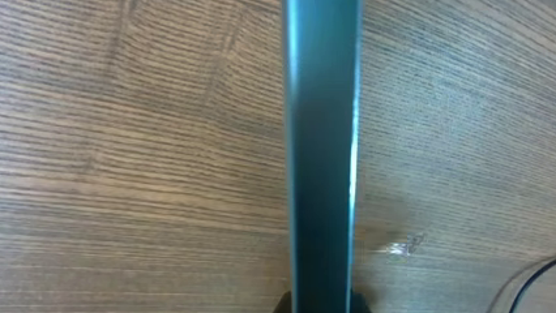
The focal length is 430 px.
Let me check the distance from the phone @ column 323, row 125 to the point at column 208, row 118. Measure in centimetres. About 13.4 centimetres.
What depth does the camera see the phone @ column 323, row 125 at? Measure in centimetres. About 5.2 centimetres.
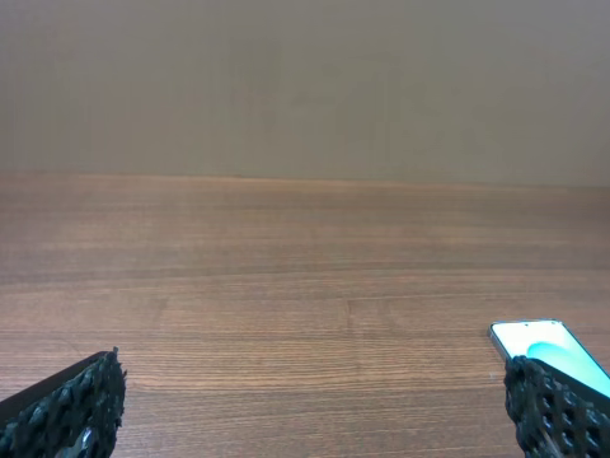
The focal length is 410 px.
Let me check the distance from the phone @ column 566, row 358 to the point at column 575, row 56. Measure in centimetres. About 45.4 centimetres.
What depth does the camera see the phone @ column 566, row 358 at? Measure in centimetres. About 32.2 centimetres.
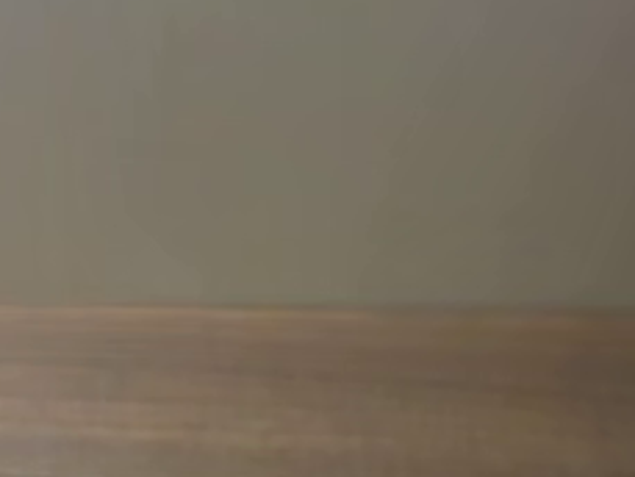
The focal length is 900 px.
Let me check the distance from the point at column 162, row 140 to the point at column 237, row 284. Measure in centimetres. About 11.6 centimetres.
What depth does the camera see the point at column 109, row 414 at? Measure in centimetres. About 50.3 centimetres.
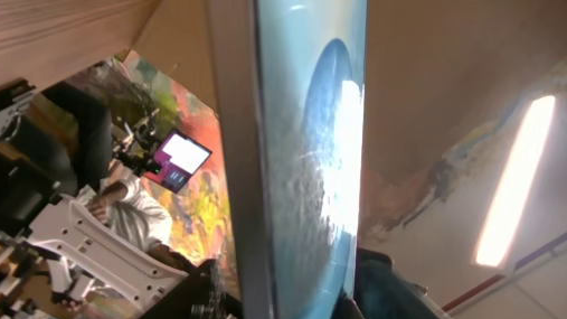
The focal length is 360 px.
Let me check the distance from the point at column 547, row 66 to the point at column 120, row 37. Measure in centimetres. About 95.1 centimetres.
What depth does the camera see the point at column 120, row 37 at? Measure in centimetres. About 78.4 centimetres.
